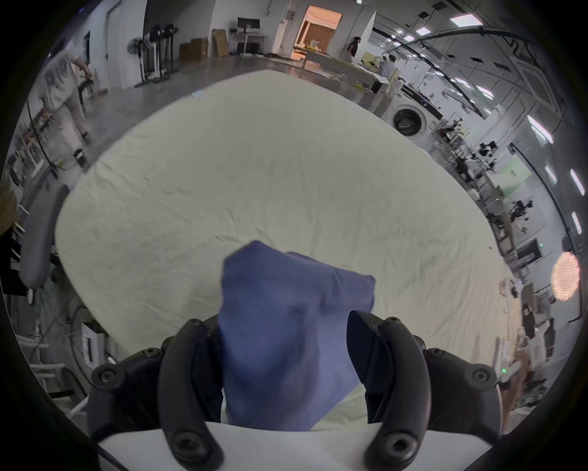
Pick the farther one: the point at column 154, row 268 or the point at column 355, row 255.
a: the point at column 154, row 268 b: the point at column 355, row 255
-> b
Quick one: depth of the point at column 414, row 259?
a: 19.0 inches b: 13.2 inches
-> b
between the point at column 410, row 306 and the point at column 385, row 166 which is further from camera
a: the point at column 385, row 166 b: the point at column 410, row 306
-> a
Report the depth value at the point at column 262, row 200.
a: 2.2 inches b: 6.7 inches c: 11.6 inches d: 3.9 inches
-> c
